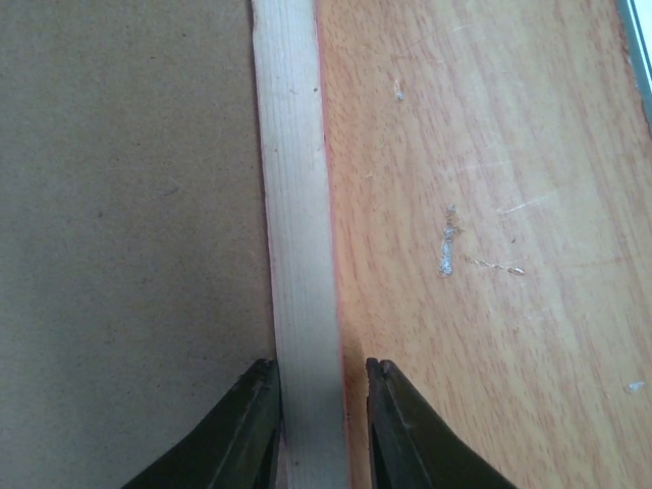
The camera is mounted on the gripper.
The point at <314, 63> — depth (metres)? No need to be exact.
Around 0.10 m.
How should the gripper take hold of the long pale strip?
Gently, by its two long sides
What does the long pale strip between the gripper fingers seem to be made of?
It seems to be made of wood.
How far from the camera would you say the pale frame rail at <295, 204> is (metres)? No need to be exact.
0.10 m or so.
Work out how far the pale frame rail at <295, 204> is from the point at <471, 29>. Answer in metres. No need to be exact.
0.06 m
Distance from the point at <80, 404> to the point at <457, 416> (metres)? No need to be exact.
My estimate is 0.10 m.
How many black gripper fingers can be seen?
There are two black gripper fingers.
